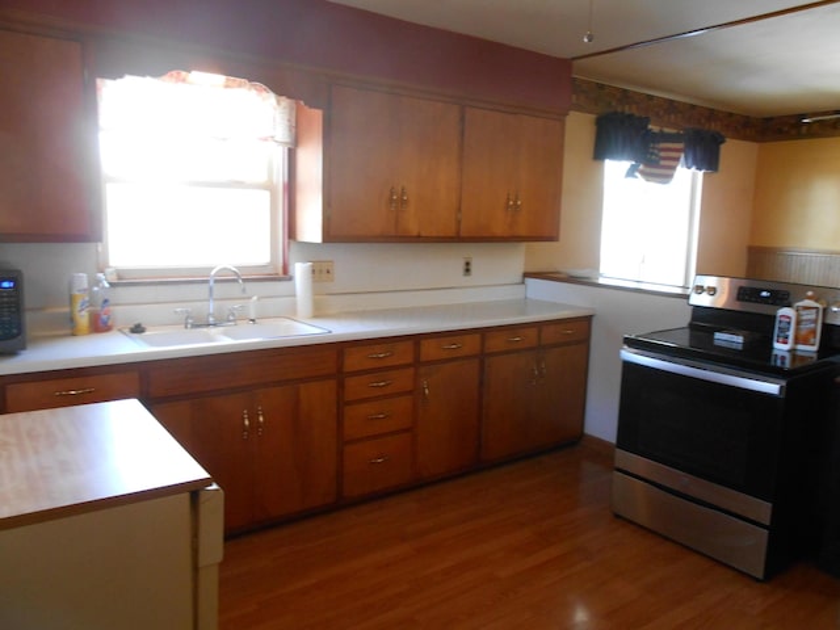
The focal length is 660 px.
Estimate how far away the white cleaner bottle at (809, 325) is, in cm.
276.2
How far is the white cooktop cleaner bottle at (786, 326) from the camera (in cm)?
278.3
